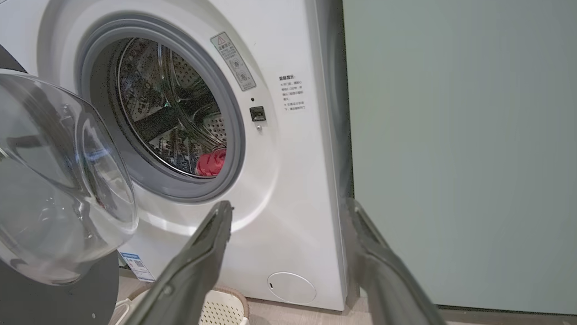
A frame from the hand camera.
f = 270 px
Camera distance of the surface at (569, 70)? No need to be exact.
From the viewpoint of this photo, the surface at (569, 70) is 287 millimetres away.
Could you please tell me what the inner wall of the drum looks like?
The shiny metal drum wall is dotted with many small holes.
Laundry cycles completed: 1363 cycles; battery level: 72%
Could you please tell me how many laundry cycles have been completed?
A total of 1363 laundry cycles have been completed.
Check whether the distance from the camera to the surface at (561, 24) exceeds 500 millimetres.
Nope.
Tell me the distance from the viewpoint to the clothes at (212, 161). No need to be exact.
In this image, the depth of the clothes at (212, 161) is roughly 622 millimetres.
Could you estimate how far the surface at (382, 157) is from the camera? No need to be exact.
The camera is separated from the surface at (382, 157) by 388 millimetres.
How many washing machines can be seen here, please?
One washing machine
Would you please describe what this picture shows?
A white front-loading washing machine stands with its round door open and something red inside the drum, next to a pale green panel, with gripper fingers in the foreground and part of a basket below.
